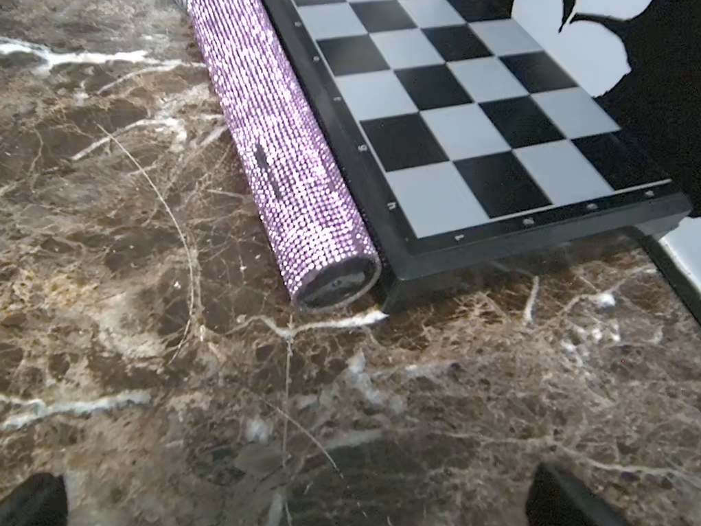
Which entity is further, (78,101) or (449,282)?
(78,101)

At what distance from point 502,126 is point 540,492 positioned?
172 millimetres

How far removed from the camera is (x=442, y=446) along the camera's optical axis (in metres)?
0.173

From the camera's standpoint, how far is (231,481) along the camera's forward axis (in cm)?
15.1

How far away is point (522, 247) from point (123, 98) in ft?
0.690

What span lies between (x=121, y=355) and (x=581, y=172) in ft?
0.684

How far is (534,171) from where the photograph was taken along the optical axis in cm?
21.6

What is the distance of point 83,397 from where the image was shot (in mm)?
153

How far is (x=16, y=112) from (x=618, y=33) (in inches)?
14.85

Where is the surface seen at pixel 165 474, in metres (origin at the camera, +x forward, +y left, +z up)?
(0.147, 0.060, -0.064)

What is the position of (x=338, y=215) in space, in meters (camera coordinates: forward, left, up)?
(0.175, 0.006, 0.017)

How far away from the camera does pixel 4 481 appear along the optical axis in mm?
135

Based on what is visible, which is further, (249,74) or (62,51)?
(62,51)

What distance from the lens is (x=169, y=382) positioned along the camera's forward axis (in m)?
0.163

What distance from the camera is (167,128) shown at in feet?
0.748

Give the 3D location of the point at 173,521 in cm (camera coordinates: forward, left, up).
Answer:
(14.2, 5.5, -7.4)

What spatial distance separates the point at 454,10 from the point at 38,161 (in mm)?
249

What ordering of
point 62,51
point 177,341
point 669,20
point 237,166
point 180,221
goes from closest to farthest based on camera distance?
1. point 177,341
2. point 180,221
3. point 237,166
4. point 62,51
5. point 669,20

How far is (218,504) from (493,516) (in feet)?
0.294

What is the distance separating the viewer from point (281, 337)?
181 millimetres

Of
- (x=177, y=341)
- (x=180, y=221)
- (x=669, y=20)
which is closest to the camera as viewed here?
(x=177, y=341)

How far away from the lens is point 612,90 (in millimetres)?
339

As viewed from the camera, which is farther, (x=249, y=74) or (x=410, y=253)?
(x=249, y=74)
